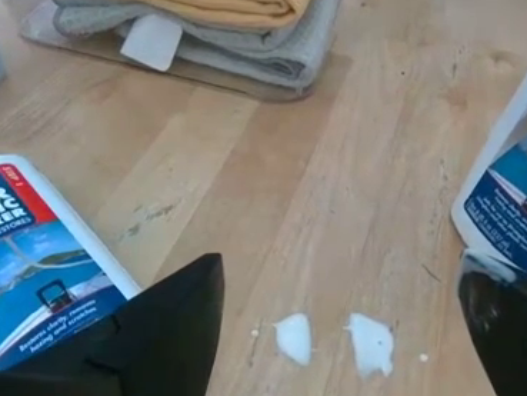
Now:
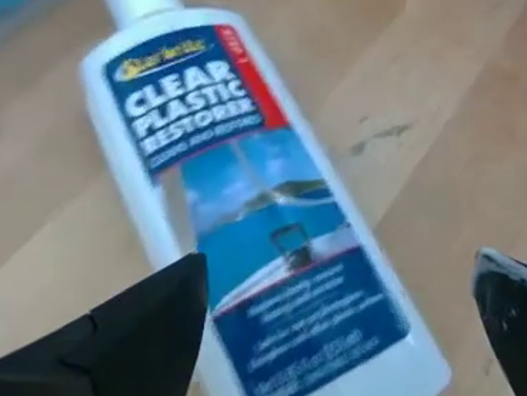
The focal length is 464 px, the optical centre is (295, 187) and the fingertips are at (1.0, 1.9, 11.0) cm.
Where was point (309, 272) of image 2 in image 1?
[66, 310]
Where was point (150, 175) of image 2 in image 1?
out of view
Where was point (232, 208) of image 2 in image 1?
[5, 282]
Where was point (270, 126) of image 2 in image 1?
[39, 222]
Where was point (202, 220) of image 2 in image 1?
out of view
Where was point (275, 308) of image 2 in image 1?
[41, 340]
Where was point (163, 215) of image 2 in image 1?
out of view
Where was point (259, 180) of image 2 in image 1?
[27, 259]
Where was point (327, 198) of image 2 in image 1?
[86, 259]
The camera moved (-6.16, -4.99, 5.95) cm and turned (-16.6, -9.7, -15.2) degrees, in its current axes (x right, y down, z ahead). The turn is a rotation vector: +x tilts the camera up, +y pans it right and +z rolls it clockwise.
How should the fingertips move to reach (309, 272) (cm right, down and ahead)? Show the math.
Same point in image 1: (66, 310)
Lens distortion: small
Without the rotation = (66, 310) rotated by (16.6, 9.7, 15.2) degrees = (154, 122)
Disparity in x = 154 − 309 = -155 px
Pixels from centre = 154 − 295 = -141 px
Depth = (focal length × move right − pixels from centre × move ahead) ÷ disparity = (464 × (-6.16) − (-141) × 5.95) ÷ (-155) = (-2858.24 − (-838.95)) ÷ (-155) = -2019.29 ÷ (-155) = 13.0 cm
Right of the camera = (x − centre x) × depth ÷ focal length = (309 − 295) × 13.0 ÷ 464 = 0.4 cm
Down from the camera = (y − centre y) × depth ÷ focal length = (272 − 187) × 13.0 ÷ 464 = 2.4 cm
From the fingertips = (right, down, depth) − fingertips = (0.4, 2.4, 13.0) − (1.0, 1.9, 11.0) = (-0.6, 0.5, 2.0) cm
Between the fingers? no
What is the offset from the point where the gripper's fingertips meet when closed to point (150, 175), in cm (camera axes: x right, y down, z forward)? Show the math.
Same point in image 1: out of view, so can't triangulate
Depth ≈ 14.0 cm
Right of the camera = (x − centre x) × depth ÷ focal length = (150 − 295) × 14.0 ÷ 464 = -4.4 cm
Down from the camera = (y − centre y) × depth ÷ focal length = (175 − 187) × 14.0 ÷ 464 = -0.4 cm
From the fingertips = (right, down, depth) − fingertips = (-4.4, -0.4, 14.0) − (1.0, 1.9, 11.0) = (-5.4, -2.3, 3.0) cm
Between the fingers? no
